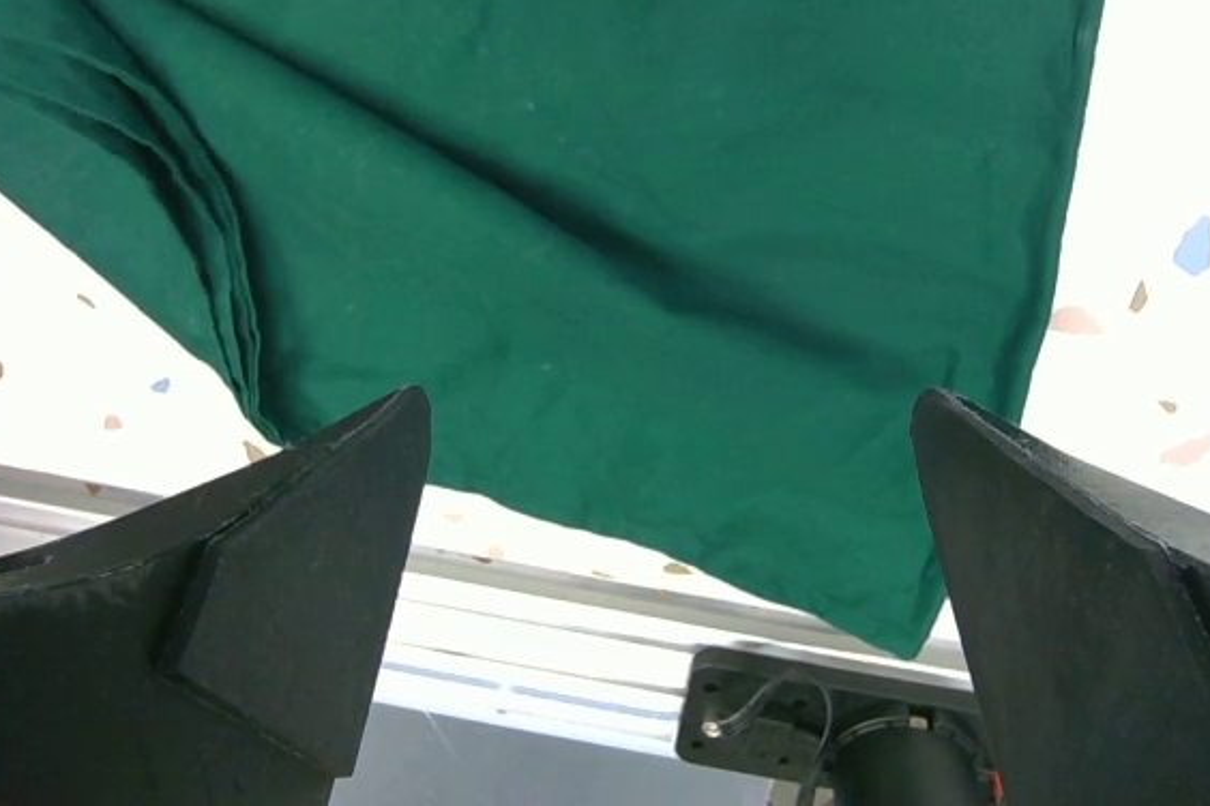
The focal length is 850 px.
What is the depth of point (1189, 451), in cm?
31.0
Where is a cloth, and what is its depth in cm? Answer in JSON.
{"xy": [629, 118], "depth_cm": 26.9}
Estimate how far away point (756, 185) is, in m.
0.275
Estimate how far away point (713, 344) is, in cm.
30.3
